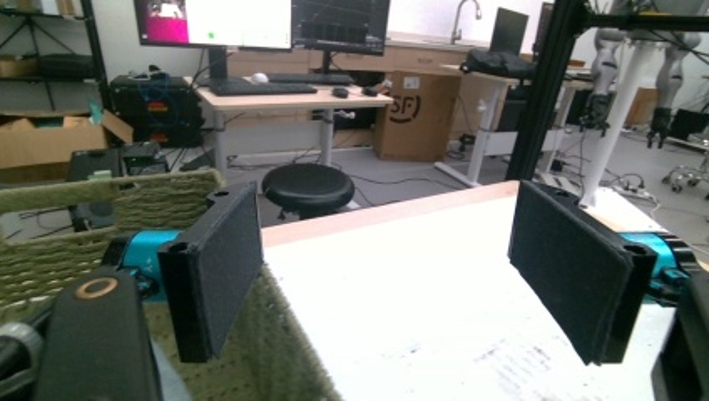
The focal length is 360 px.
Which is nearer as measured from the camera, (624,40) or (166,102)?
(624,40)

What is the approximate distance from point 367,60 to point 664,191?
240.5 centimetres

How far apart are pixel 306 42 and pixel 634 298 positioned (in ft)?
6.144

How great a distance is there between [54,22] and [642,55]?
347.1cm

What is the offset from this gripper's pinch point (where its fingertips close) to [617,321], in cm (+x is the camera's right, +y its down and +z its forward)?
(4.2, 1.6, -4.3)

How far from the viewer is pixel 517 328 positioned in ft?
1.218

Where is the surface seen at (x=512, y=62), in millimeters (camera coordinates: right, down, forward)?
(927, -810, 2123)

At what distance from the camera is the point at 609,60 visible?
5.830 feet

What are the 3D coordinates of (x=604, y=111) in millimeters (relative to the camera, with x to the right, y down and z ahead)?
(1233, -441, 1778)

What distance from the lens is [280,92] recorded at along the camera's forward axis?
1.528m

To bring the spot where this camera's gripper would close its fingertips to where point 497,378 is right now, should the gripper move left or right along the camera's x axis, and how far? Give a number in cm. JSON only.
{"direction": "right", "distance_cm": 11.5}

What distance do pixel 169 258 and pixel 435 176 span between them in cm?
258.4

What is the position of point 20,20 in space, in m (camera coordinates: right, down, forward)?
(-2.090, -1.124, 2.265)

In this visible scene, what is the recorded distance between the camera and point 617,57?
6.191ft

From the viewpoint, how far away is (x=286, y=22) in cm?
159.6

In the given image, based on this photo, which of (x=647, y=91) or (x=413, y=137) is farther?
(x=647, y=91)

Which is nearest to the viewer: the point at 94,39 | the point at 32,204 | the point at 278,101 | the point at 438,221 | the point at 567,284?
the point at 567,284

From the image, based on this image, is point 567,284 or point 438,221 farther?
point 438,221

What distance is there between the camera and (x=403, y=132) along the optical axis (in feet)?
8.933

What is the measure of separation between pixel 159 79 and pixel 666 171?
13.304 feet

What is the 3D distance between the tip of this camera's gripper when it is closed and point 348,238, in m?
0.388

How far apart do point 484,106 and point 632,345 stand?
6.735 feet

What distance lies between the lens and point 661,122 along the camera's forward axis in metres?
1.915

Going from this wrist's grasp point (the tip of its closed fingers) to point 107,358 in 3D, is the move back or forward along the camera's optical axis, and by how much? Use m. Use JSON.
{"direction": "back", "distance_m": 0.065}

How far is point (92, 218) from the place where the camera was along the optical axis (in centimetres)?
129.1

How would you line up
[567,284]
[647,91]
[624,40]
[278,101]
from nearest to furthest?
[567,284] → [278,101] → [624,40] → [647,91]

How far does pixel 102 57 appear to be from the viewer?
2.453 m
